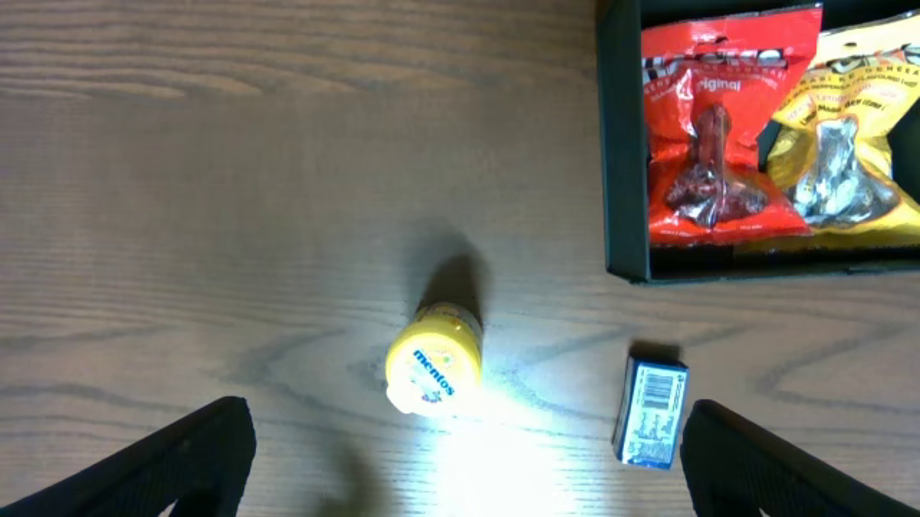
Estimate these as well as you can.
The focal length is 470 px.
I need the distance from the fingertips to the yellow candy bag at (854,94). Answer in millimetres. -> 325
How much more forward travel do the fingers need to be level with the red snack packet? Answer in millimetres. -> 239
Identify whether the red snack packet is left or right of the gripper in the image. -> right
